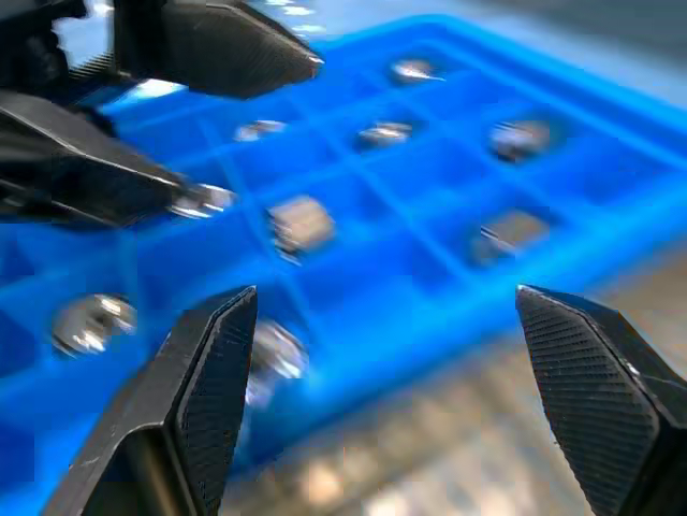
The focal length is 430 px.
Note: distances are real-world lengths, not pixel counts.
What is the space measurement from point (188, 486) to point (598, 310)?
0.256 ft

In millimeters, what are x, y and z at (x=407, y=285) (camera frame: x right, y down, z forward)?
(28, 11, 168)

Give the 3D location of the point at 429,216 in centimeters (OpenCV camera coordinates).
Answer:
(3.6, -1.6, 16.7)

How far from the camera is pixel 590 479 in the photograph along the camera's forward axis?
0.073 meters

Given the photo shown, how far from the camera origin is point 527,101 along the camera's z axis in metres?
0.215

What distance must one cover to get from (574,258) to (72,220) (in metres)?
0.135

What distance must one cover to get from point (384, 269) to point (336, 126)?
0.097 meters

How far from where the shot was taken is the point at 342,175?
0.634 feet

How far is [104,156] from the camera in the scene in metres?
0.091

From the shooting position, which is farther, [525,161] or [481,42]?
[481,42]

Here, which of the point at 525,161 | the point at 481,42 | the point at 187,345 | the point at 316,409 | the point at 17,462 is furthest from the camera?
the point at 481,42

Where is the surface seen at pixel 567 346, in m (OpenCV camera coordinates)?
(0.045, 0.017, 0.082)

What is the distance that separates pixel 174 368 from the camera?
6.7 centimetres

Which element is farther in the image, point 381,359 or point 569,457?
point 381,359

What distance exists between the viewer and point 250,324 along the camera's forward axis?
95 mm

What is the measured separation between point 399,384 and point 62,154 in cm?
9.8

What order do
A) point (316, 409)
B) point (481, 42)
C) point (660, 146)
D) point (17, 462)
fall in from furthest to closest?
point (481, 42) > point (660, 146) > point (17, 462) > point (316, 409)

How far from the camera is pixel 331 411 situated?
0.108 meters

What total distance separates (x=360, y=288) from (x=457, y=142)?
0.301ft

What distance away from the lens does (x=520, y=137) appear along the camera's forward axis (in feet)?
0.674

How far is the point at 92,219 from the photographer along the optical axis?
0.336 ft

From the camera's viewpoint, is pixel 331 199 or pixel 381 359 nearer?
pixel 381 359
